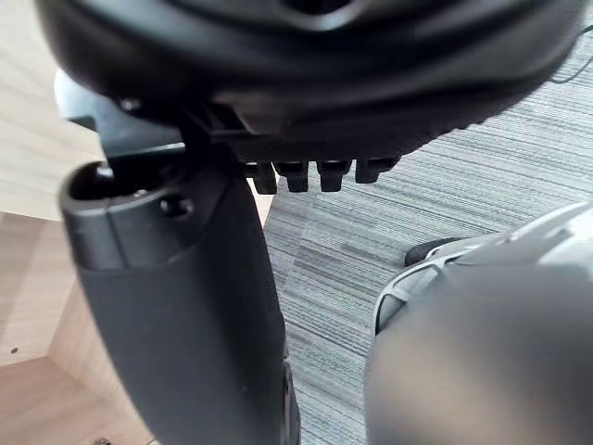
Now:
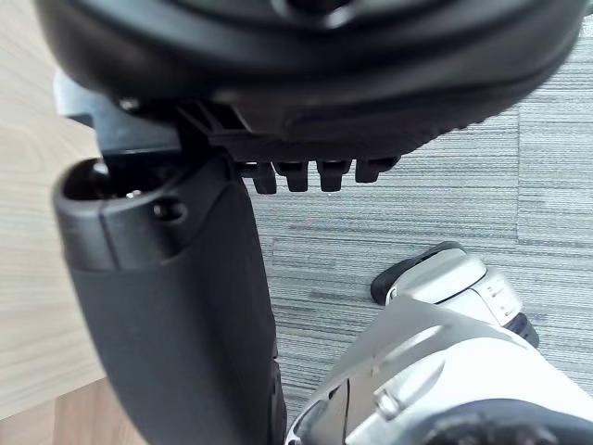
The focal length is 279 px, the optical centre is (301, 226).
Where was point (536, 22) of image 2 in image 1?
on the gripper
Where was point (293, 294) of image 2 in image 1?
[324, 241]
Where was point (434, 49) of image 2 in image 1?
on the gripper
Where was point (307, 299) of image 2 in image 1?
[337, 250]
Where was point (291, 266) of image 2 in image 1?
[330, 214]
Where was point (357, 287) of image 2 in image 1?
[391, 251]
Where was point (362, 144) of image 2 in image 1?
on the gripper
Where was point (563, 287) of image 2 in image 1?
out of view
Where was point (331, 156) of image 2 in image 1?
on the gripper
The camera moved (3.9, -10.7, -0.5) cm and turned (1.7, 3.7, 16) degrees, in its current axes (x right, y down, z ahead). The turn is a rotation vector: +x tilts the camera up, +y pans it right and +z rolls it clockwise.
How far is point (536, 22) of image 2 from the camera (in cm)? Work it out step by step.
Match in image 1: it moves with the camera, so can't triangulate
Depth by eye ≈ 4.0 cm
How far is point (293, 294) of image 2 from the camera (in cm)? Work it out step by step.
Match in image 1: (324, 241)
Lens distortion: small
Corrected for the turn = (324, 241) rotated by (-1.7, -3.7, -16) degrees = (311, 245)
Disparity in y = 245 − 294 = -49 px
Pixels from centre = 245 − 226 = 19 px
Depth = (focal length × move down − pixels from centre × move ahead) ÷ disparity = (279 × (-10.7) − 19 × (-0.5)) ÷ (-49) = (-2985.3 − (-9.5)) ÷ (-49) = -2975.8 ÷ (-49) = 60.7 cm
